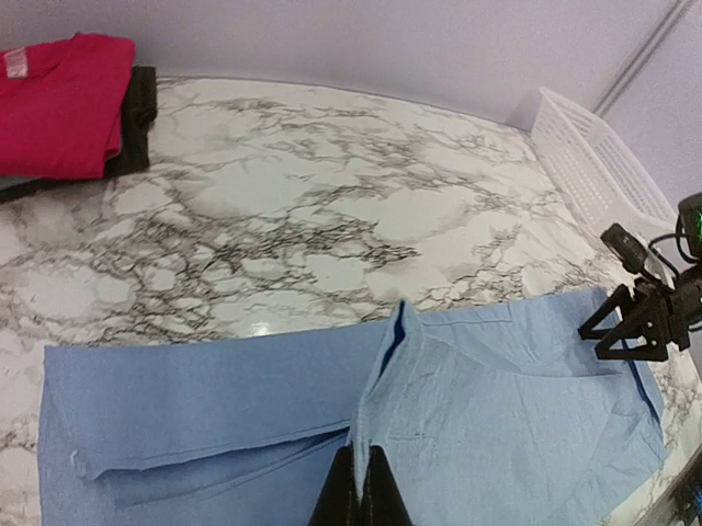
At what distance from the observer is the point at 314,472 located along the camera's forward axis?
0.748ft

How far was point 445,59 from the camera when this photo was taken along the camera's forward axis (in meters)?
0.553

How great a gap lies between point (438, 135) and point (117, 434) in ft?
1.843

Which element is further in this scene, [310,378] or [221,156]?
[221,156]

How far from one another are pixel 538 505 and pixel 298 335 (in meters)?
0.260

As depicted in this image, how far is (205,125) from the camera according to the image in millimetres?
401

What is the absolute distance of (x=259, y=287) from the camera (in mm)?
309

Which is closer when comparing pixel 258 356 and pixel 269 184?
pixel 258 356

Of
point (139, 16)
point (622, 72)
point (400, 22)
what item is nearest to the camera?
point (139, 16)

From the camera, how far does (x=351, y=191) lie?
1.351ft

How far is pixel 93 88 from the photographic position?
0.276 m

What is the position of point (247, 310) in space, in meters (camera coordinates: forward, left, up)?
(0.294, 0.091, -0.033)

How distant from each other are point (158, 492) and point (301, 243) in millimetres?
247

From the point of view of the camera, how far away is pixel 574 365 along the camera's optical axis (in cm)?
35.3

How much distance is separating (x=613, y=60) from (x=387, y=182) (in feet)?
2.127

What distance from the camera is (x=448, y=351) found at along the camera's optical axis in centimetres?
30.7

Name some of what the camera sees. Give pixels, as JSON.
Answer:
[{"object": "pale tag", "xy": [13, 64]}]

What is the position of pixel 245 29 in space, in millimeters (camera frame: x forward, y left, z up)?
(434, 160, 344)
